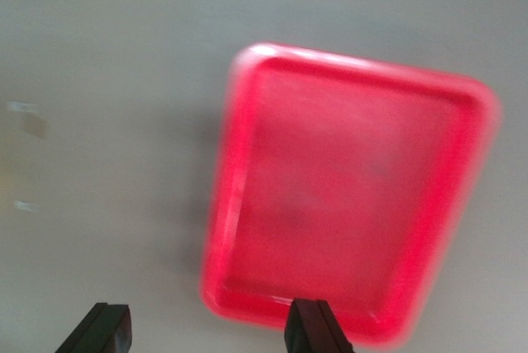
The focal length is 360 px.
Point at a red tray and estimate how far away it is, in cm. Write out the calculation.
Location: (343, 183)
Opposite edges: (216, 176), (459, 219)
Span in the image = sqrt((459 - 216)**2 + (219 - 176)**2) = 247 px
Actual span ~ 29.2 cm
Distance = focal length * actual span / span in the image = 360 * 29.2 / 247 = 42.6 cm
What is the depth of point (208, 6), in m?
0.378
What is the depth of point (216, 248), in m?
0.436
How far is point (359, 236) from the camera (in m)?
0.440
